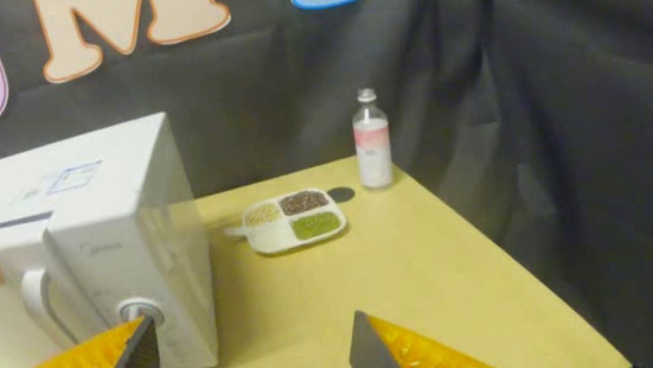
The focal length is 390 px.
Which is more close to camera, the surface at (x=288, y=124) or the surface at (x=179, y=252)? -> The surface at (x=179, y=252).
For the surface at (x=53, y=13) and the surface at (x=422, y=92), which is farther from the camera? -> The surface at (x=422, y=92).
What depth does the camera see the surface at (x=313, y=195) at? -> Roughly 26.1 in.
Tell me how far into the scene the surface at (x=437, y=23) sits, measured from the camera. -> Roughly 28.0 in.
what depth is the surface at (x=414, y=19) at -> Roughly 26.8 in.
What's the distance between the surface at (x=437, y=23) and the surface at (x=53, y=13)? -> Roughly 30.0 in.
